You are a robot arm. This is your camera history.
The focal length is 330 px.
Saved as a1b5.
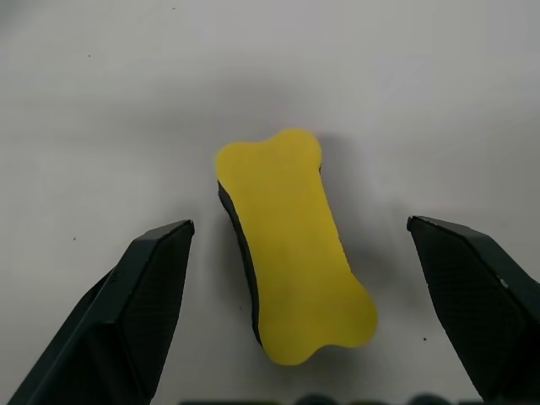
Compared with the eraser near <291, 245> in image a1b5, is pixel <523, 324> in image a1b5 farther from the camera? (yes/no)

No.

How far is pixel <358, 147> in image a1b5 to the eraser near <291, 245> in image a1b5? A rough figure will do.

~54 mm.

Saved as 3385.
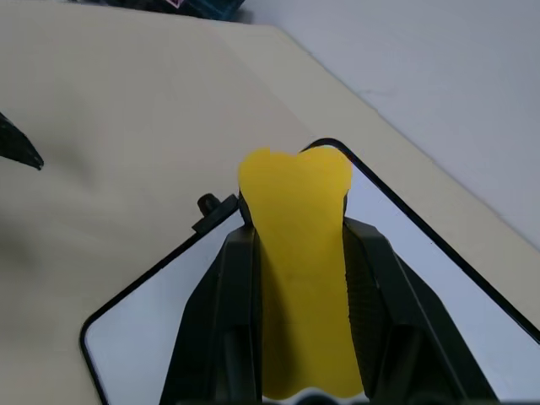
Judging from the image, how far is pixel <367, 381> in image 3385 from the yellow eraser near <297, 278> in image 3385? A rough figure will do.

~30 mm.

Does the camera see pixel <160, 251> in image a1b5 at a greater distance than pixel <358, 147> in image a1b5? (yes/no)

No.

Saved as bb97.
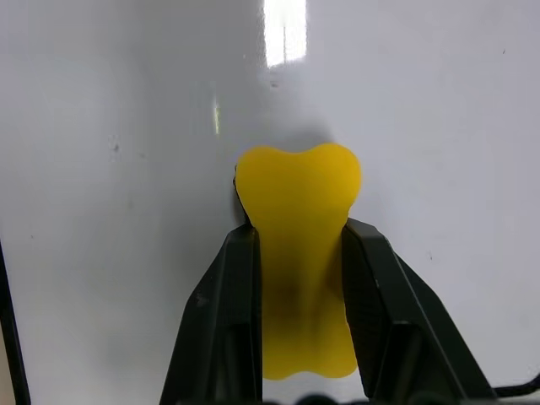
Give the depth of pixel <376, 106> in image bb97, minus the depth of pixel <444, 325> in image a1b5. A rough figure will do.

20 mm.

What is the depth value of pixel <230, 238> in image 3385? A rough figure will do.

~87 mm.

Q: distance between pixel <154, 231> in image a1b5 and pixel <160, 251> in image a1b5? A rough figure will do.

~12 mm.

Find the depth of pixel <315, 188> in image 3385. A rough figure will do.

~95 mm.

